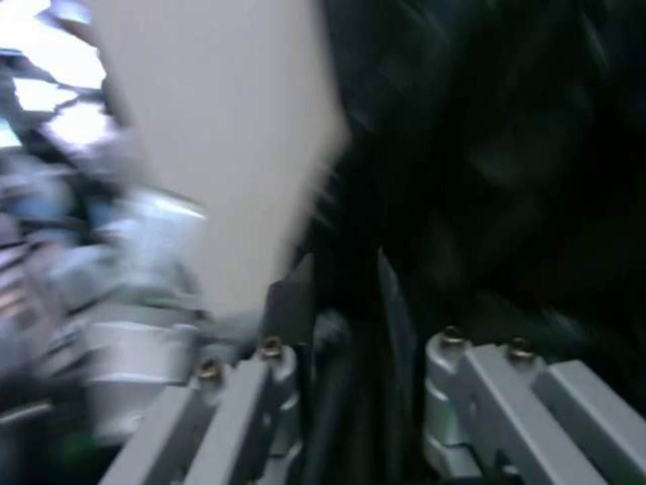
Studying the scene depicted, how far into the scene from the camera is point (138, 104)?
54.0 centimetres

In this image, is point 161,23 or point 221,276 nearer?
point 161,23

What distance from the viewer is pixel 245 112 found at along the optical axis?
0.471m

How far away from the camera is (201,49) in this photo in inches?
17.98

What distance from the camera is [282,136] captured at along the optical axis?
0.464 metres

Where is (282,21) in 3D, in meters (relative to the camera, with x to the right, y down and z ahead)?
(-0.049, -0.208, 0.400)

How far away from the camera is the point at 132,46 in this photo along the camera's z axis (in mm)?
498

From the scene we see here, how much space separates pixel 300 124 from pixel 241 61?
0.102 metres

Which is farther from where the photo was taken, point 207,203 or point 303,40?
point 207,203

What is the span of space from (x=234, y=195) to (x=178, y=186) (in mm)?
119

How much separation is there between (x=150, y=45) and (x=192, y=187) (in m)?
0.174

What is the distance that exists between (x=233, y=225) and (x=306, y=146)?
0.191 m

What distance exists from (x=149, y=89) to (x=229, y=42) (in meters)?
0.173

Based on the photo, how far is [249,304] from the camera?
630 mm

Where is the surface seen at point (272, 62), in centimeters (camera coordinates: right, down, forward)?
(-6.6, -18.0, 42.6)

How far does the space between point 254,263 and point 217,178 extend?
5.09 inches

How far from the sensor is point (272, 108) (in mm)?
453

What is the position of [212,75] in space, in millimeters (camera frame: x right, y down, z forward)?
(-160, -183, 467)

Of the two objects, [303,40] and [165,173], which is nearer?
[303,40]

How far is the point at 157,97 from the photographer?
0.519 metres

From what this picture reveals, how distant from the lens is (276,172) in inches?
19.41
